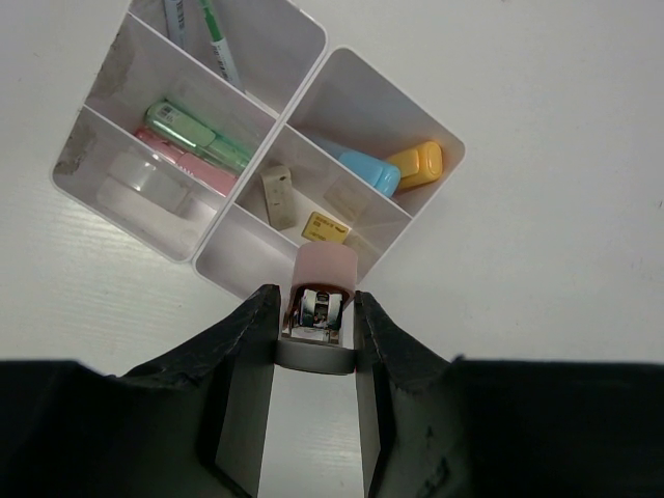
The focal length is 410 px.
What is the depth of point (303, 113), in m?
0.293
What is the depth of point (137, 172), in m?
0.264
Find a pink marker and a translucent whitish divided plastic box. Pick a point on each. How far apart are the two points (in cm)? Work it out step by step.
Pink marker: at (201, 168), depth ≈ 30.3 cm
Translucent whitish divided plastic box: at (273, 52), depth ≈ 24.5 cm
Offset in the image plane ≈ 8.5 cm
Depth offset = 30.3 - 24.5 = 5.8 cm
Distance = √(offset in the image plane² + depth offset²) = √(8.5² + 5.8²) = 10.3 cm
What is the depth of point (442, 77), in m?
0.377
